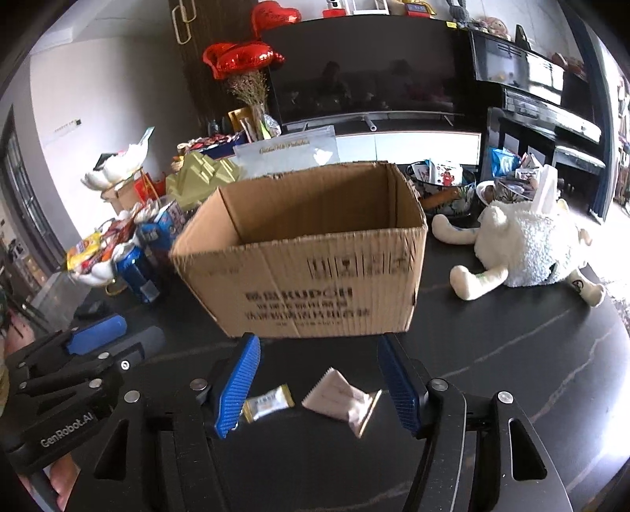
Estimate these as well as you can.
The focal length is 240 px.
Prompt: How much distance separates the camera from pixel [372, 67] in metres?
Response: 1.069 meters

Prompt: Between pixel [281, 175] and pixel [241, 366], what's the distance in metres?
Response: 0.254 meters

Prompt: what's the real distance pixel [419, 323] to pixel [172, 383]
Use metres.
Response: 0.336 meters

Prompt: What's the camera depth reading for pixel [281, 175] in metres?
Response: 0.288 meters

